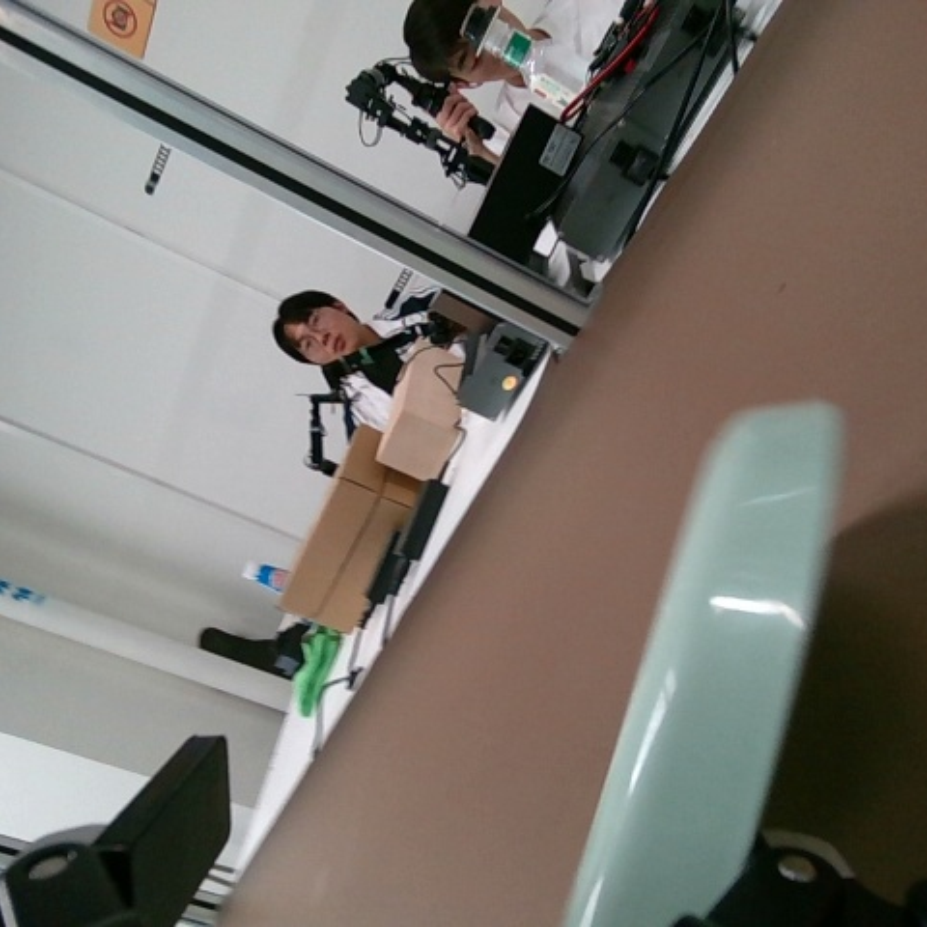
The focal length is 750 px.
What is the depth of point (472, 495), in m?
0.829
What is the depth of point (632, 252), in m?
0.626
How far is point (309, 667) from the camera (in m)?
1.307
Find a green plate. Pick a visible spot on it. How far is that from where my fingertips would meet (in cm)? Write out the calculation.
Where the fingertips would meet: at (452, 754), depth ≈ 16.4 cm
Green plate: at (725, 640), depth ≈ 13.8 cm
Ahead = object depth − fingertip depth = 13.8 − 16.4 = -2.6 cm
Right of the fingertips ≈ 5.2 cm
Down from the fingertips ≈ -3.1 cm
Straight-line distance = √(ahead² + right² + down²) = √((-2.6)² + 5.2² + (-3.1)²) = 6.6 cm
